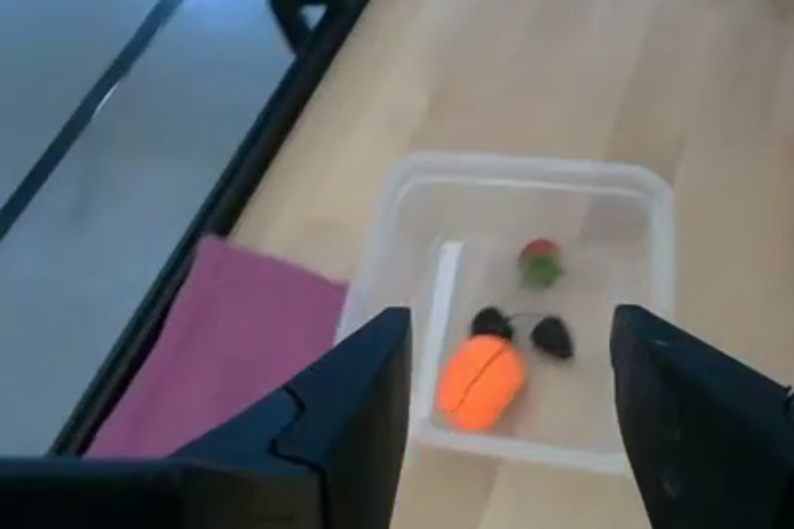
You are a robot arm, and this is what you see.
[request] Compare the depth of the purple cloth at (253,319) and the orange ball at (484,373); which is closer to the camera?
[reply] orange ball
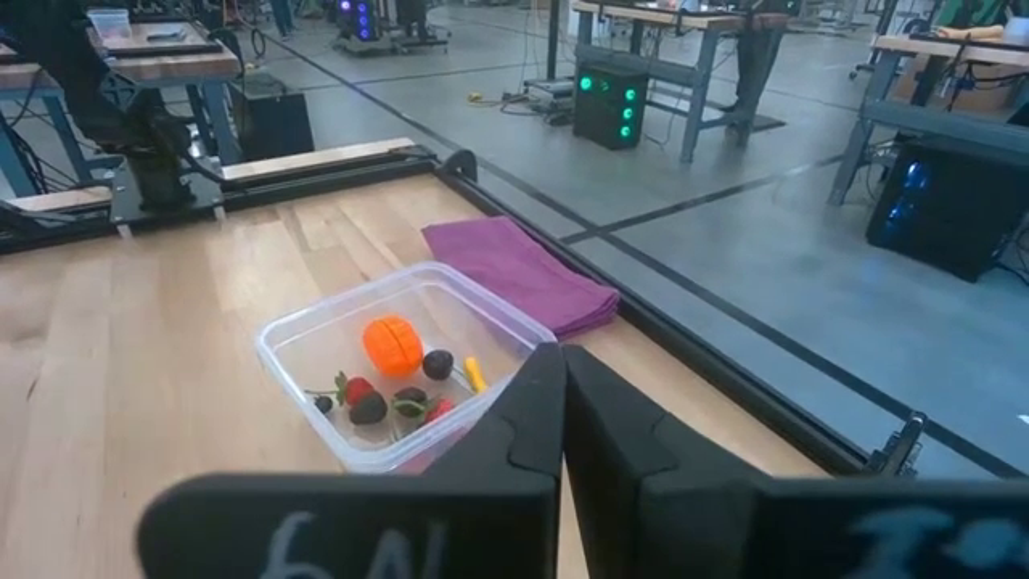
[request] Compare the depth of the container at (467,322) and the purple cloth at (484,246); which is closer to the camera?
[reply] container
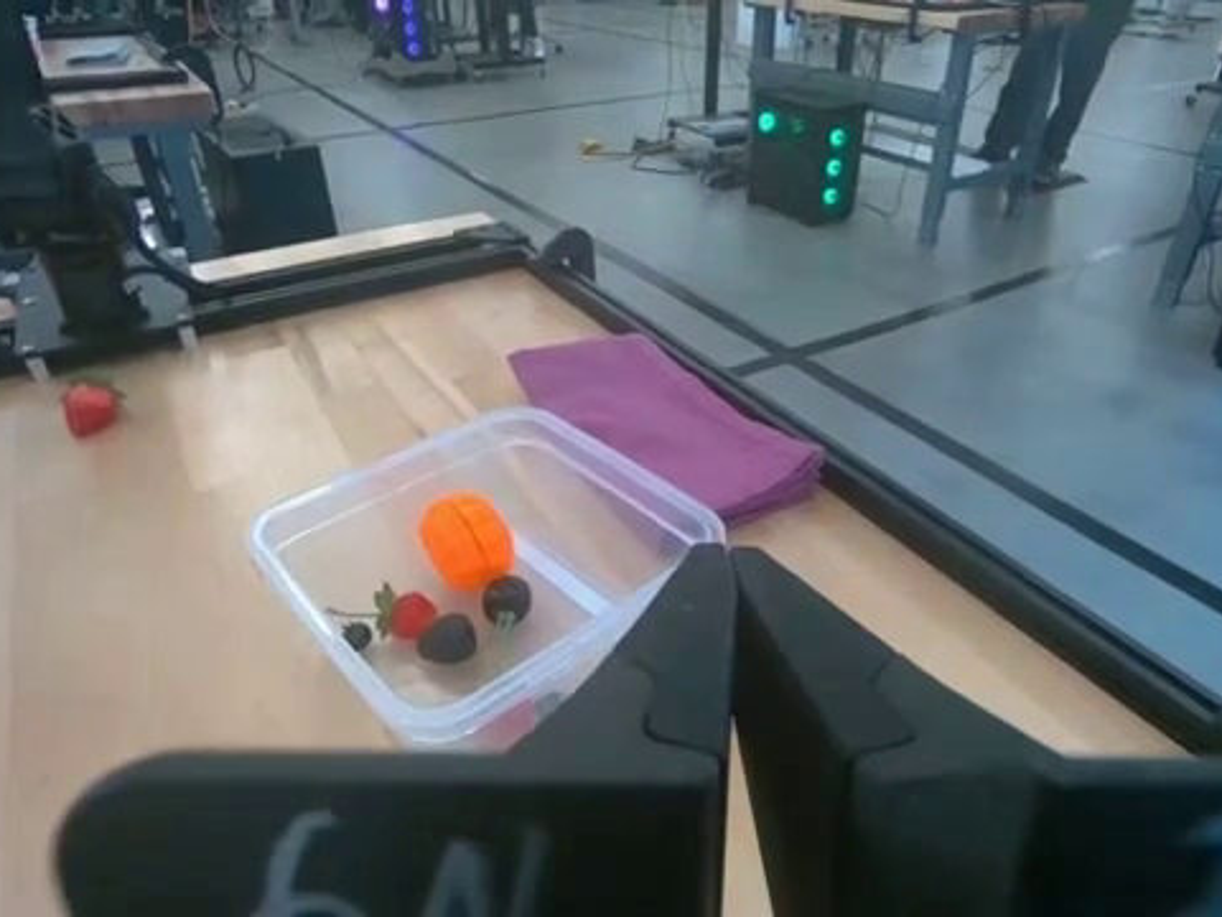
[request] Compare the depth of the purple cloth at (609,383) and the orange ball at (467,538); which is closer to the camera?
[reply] orange ball
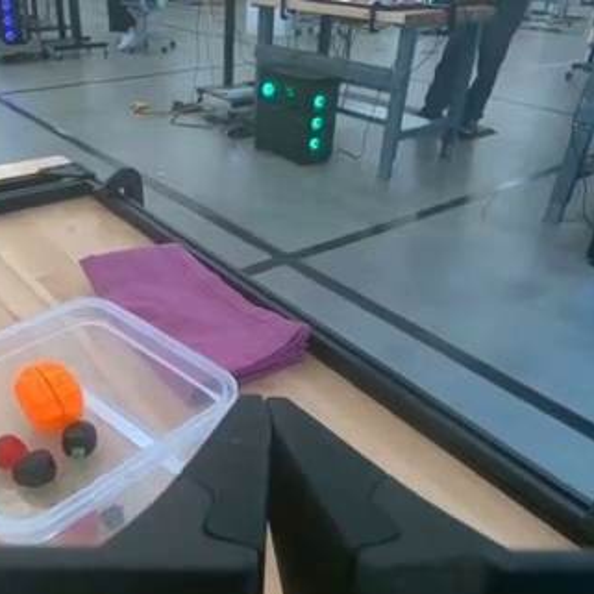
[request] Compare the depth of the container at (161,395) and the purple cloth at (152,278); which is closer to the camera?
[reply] container
